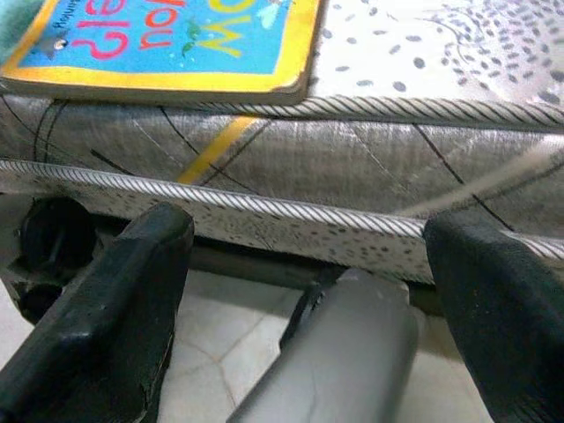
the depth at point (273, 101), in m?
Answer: Approx. 0.190 m
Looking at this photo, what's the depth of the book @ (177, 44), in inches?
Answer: Approx. 8.7 in
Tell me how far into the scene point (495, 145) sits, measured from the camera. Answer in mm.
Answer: Approx. 160 mm
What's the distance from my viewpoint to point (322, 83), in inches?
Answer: Approx. 7.6 in
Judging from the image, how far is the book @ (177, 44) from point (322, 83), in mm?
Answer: Approx. 96 mm
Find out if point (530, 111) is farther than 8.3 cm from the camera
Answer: Yes
